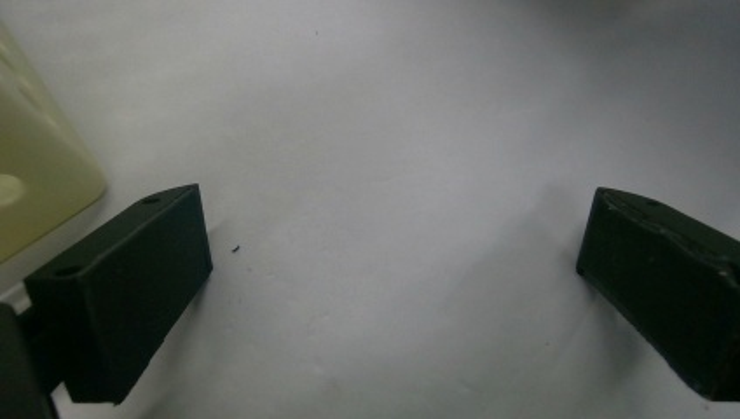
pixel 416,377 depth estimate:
9 cm
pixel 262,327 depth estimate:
9 cm
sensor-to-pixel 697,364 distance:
6 cm
